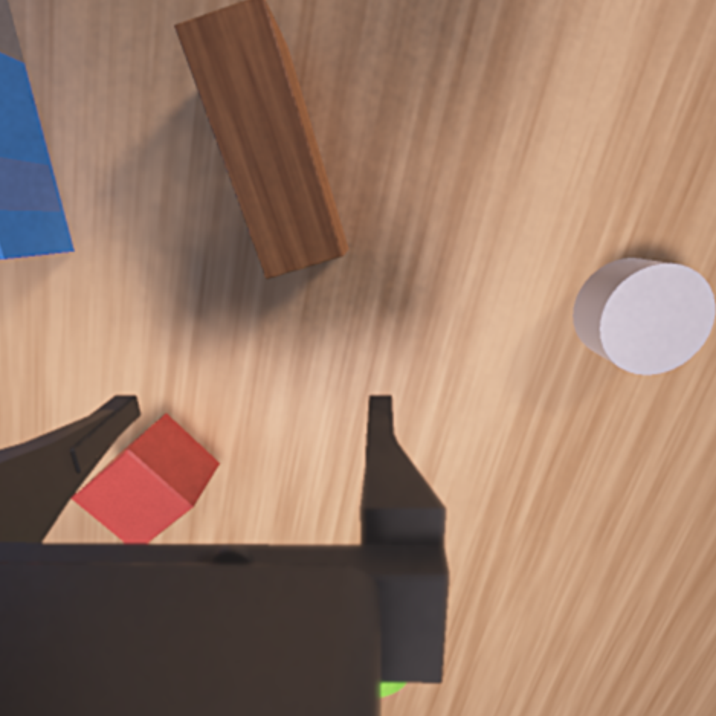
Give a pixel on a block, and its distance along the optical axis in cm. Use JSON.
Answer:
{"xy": [148, 483], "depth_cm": 16.1}

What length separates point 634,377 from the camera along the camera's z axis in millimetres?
176

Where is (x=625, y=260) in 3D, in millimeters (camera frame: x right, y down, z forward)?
(100, -37, 158)

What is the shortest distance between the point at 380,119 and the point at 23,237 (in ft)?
0.405

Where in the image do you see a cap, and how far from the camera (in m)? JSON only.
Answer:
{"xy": [645, 313], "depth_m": 0.146}

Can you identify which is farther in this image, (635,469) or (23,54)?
(635,469)

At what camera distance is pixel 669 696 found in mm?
231

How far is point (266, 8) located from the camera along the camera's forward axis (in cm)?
11.1

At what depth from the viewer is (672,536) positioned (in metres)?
0.199

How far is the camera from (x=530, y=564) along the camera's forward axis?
206mm

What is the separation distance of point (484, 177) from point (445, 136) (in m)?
0.020

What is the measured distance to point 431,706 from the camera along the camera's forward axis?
236 millimetres

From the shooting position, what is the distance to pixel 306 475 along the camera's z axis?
0.194m

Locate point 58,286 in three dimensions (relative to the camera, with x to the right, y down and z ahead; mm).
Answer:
(-115, -28, 172)

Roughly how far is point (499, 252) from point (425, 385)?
60 millimetres

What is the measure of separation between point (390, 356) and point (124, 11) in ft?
0.484

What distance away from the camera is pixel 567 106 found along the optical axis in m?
0.146
